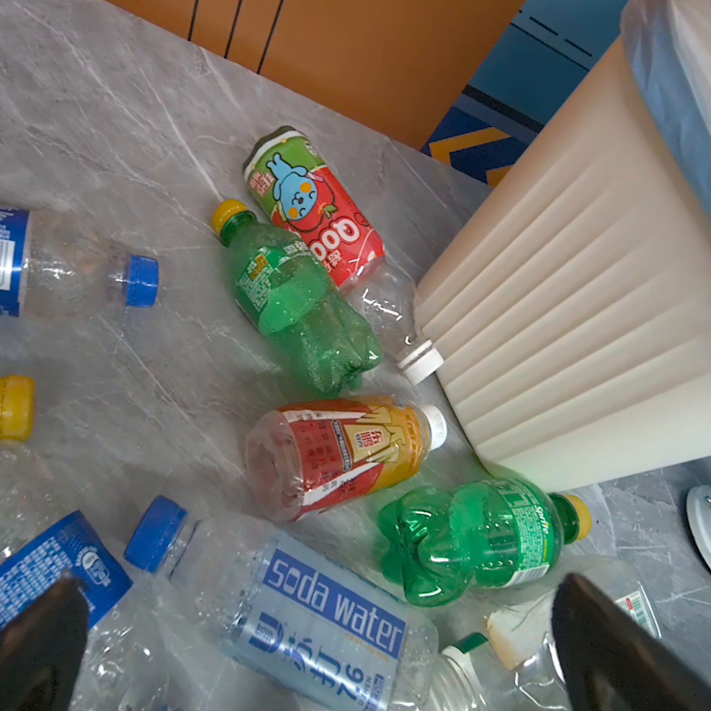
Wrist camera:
If you're looking at the green label at (519, 493) in the image and want to look at the yellow cap at (15, 388) next, which way do you shift your gaze, left or right? Answer in JSON.
=> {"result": "left"}
If this photo were rotated 90 degrees clockwise, would the yellow cap at (15, 388) be below or above the green label at (519, 493)? Answer in JSON.
=> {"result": "above"}
